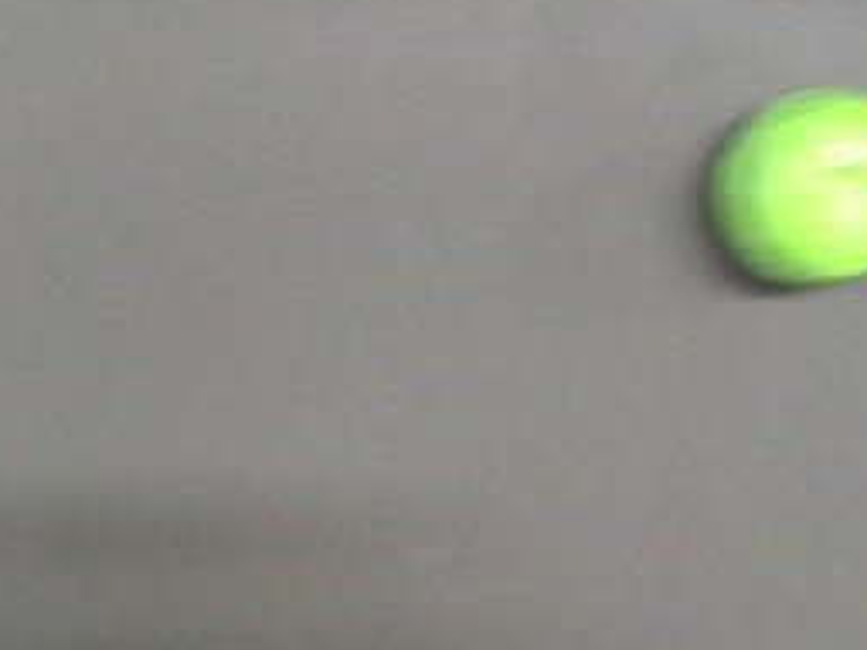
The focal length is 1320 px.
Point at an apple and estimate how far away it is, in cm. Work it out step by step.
Pixel: (824, 185)
Edge pixels: (821, 90), (821, 284)
Size in the image = 284 - 90 = 194 px
Real size ≈ 6.9 cm
Depth = focal length * real size / size in the image = 1320 * 6.9 / 194 = 46.9 cm
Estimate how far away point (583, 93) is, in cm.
52.9
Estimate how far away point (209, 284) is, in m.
0.543
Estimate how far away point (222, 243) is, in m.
0.540
